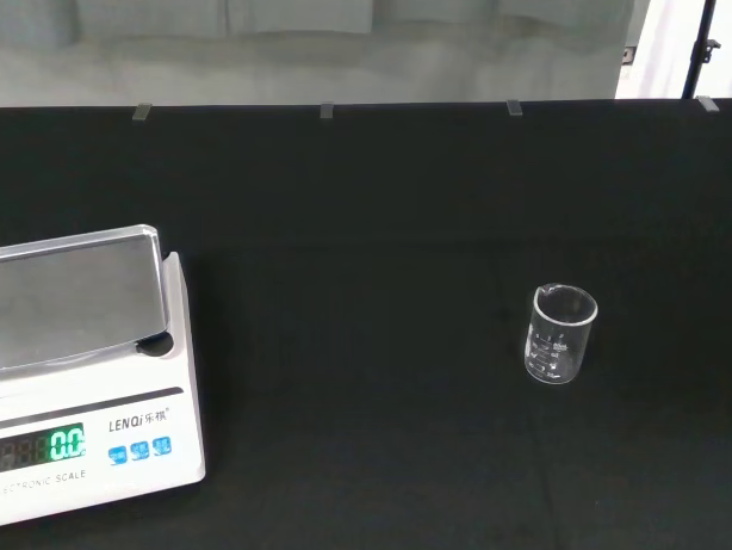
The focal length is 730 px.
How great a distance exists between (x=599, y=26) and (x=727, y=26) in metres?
0.213

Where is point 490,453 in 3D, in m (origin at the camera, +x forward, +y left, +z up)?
(0.595, -0.102, -0.146)

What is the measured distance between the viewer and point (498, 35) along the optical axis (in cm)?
133.2

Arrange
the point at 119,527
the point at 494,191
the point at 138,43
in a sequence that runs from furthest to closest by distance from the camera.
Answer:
the point at 138,43 → the point at 494,191 → the point at 119,527

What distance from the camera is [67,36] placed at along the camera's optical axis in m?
1.274

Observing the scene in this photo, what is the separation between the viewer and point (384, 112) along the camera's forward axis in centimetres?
102.7

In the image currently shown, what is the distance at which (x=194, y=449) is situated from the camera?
57.1cm

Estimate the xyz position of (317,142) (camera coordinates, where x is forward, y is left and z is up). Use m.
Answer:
(0.966, 0.064, 0.176)

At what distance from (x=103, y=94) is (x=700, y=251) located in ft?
3.496

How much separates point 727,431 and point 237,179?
0.598 meters

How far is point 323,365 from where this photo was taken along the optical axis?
0.668m

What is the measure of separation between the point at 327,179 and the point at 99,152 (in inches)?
11.82

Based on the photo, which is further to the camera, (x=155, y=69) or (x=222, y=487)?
(x=155, y=69)

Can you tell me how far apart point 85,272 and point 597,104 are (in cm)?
76.1

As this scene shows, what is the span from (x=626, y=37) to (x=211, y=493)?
3.809 ft

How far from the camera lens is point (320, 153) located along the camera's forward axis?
0.946m

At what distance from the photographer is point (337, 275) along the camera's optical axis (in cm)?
76.4

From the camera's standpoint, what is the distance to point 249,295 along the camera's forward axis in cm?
74.0

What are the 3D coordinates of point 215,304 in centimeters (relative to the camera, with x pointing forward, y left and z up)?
(73.0, 15.1, -3.0)

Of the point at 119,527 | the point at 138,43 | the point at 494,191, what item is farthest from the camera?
the point at 138,43

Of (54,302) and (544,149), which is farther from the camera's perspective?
(544,149)

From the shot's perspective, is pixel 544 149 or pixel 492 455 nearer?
pixel 492 455

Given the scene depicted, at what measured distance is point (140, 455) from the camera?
0.563m
